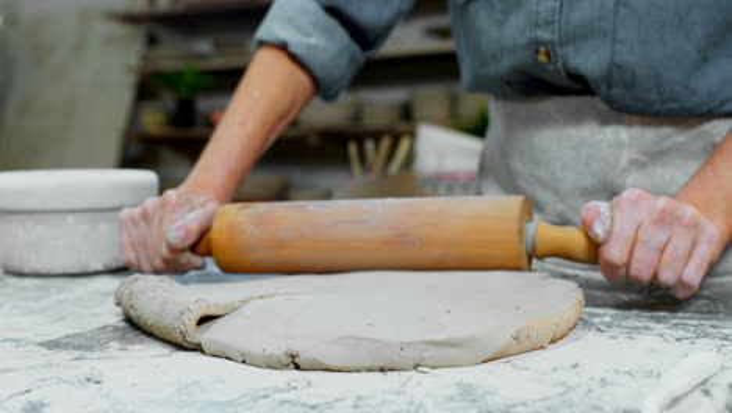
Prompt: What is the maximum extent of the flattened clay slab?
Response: Roughly 365 millimetres at its longest.

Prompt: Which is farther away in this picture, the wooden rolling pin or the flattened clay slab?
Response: The wooden rolling pin is the farther one.

